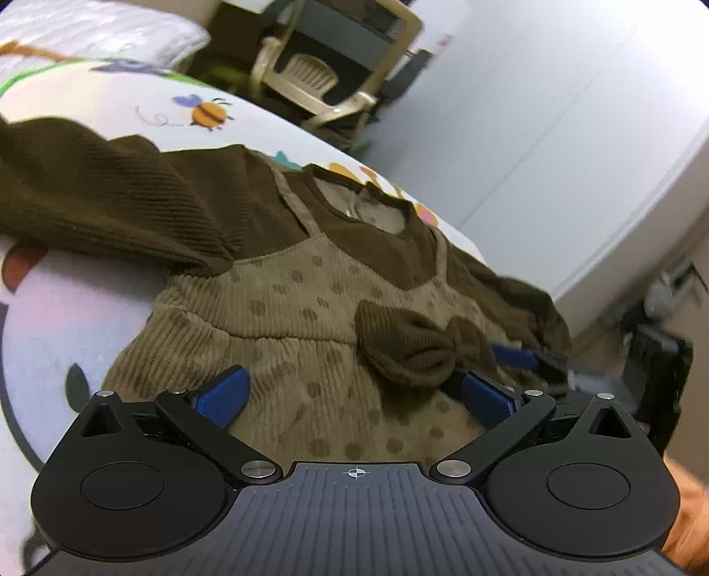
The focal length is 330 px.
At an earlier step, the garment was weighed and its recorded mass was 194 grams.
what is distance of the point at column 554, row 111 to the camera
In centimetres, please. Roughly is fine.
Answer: Roughly 74 centimeters
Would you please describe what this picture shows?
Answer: A brown and tan spotted garment with a bow lies on a cartoon-print surface in front of a black gripper, with a chair in the background.
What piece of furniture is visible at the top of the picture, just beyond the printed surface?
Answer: A chair with a beige frame
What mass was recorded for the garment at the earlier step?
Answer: The recorded mass of the garment was 194 grams.
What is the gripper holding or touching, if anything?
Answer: The spotted tan part of the garment
